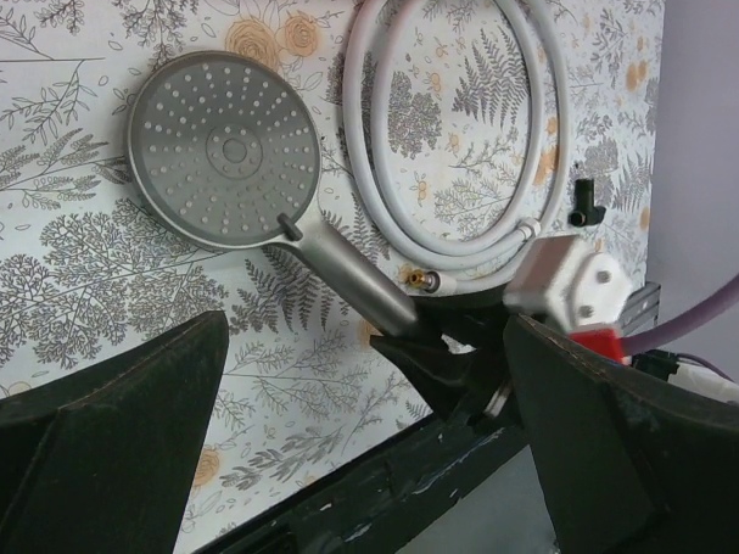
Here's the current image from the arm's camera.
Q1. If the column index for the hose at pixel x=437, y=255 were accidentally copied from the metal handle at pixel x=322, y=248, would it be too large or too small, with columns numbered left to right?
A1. too small

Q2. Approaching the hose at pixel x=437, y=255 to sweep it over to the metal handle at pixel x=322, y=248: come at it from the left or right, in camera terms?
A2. right

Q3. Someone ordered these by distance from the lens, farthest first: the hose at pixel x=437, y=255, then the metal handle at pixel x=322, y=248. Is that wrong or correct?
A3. correct

